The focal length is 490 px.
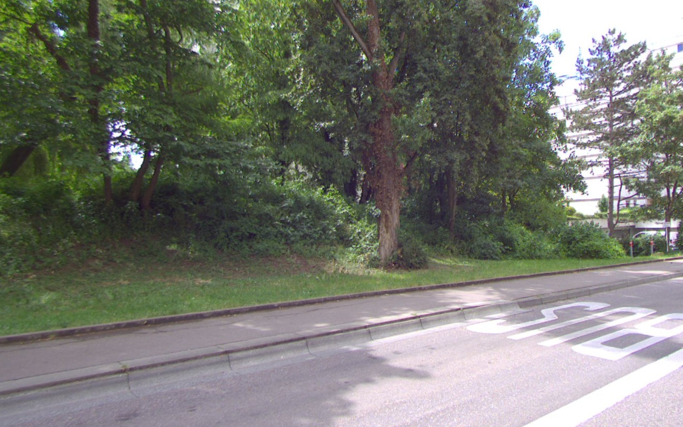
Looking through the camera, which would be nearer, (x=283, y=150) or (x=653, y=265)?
(x=653, y=265)

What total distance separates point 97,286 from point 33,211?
4443 mm

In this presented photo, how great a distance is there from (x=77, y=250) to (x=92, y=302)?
4.06m

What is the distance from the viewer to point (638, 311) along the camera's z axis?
797 cm

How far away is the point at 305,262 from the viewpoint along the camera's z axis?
521 inches

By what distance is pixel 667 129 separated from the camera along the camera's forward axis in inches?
921

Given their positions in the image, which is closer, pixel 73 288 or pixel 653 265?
pixel 73 288

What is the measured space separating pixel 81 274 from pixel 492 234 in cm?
1480

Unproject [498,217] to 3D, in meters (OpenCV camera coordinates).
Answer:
(7.87, 0.20, 24.09)

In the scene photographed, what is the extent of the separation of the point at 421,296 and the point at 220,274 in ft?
16.3

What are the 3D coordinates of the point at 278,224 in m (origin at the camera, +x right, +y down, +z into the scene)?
(-1.83, 0.32, 14.47)

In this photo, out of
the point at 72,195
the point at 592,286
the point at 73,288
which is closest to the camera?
the point at 73,288

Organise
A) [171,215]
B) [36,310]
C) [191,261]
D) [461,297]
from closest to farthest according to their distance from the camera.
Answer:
[36,310] → [461,297] → [191,261] → [171,215]

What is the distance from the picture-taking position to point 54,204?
12.9 meters

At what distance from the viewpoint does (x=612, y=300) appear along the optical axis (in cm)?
925

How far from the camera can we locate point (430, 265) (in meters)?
13.6

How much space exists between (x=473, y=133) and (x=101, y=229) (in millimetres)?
10210

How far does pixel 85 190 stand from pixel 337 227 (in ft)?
23.7

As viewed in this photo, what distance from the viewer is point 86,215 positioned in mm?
12341

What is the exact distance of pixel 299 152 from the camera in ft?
66.9

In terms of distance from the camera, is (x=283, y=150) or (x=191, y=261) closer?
(x=191, y=261)

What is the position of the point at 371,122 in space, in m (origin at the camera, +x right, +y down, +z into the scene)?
(0.83, -2.38, 13.26)

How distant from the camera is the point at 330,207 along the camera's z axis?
1596 cm
